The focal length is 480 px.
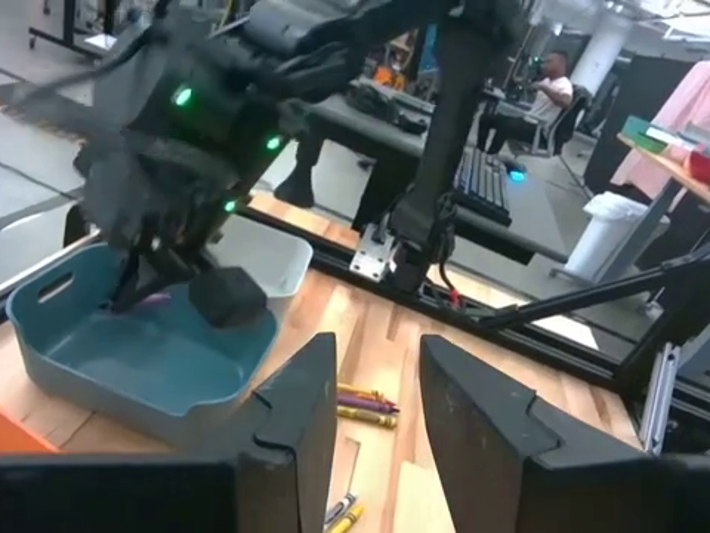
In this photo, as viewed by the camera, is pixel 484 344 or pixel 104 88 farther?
pixel 484 344

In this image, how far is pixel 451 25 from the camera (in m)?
0.478

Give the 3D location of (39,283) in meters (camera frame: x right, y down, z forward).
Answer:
(-0.270, 0.015, 0.396)

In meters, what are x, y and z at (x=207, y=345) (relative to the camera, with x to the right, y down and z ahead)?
(-0.154, 0.083, 0.495)

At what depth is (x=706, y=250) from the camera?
0.617 metres

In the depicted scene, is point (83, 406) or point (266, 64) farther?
point (83, 406)

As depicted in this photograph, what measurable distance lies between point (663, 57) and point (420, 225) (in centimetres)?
449.4

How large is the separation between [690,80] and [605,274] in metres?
1.741

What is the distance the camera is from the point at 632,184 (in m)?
4.067

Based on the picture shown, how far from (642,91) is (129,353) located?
15.714 feet

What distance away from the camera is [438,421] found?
91 millimetres

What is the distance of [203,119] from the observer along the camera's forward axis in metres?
0.291

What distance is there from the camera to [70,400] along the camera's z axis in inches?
15.39

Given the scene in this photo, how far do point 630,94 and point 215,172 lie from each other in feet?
15.728

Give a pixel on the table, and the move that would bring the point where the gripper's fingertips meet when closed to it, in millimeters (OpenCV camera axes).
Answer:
[691,181], offset (1597, -425, 2220)

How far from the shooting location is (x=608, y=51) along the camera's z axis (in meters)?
3.981

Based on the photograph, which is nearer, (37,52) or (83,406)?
(83,406)

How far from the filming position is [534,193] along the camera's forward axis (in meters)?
1.314
